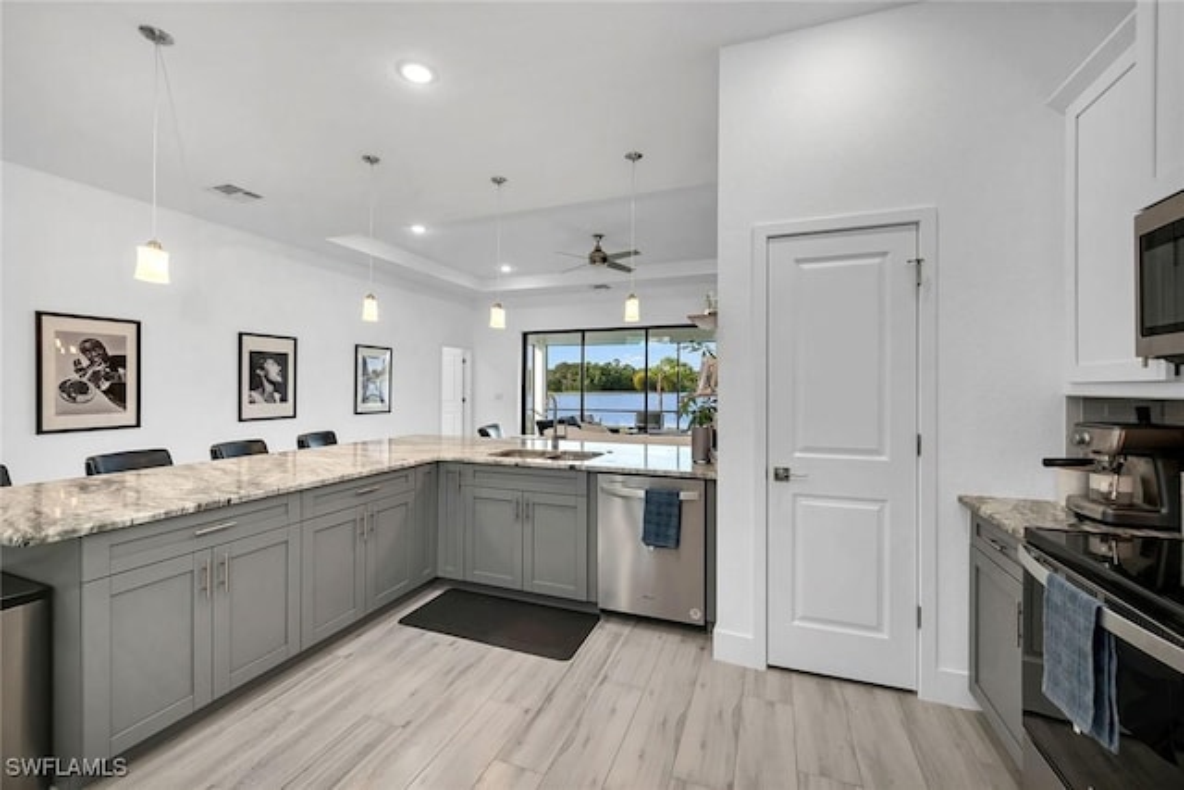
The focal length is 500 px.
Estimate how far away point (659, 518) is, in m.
2.758
